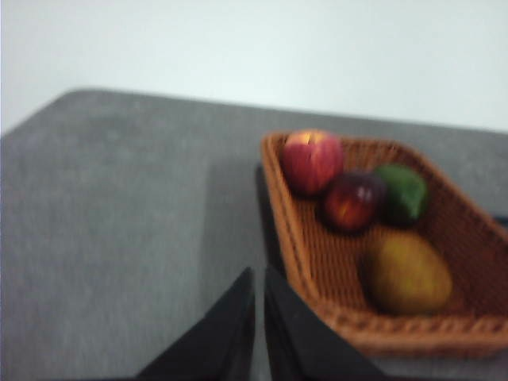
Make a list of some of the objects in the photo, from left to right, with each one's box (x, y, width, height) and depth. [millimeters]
- brown tray: [261, 133, 247, 223], 317 mm
- red apple: [281, 130, 63, 66], 369 mm
- red apple: [321, 171, 66, 62], 330 mm
- yellow fruit: [364, 233, 88, 81], 256 mm
- green avocado: [374, 164, 55, 63], 356 mm

